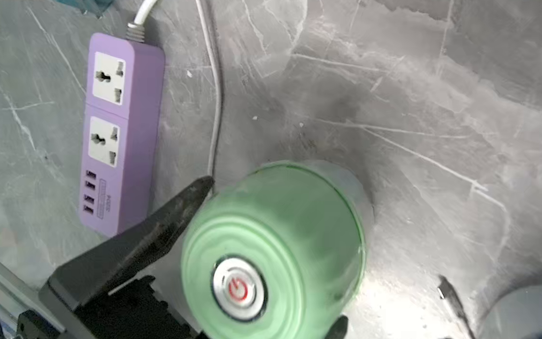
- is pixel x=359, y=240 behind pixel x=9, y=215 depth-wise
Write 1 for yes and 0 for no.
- 0
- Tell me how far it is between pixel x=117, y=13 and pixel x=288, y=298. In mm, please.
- 289mm
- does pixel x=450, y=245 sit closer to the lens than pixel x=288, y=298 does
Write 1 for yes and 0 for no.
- 0
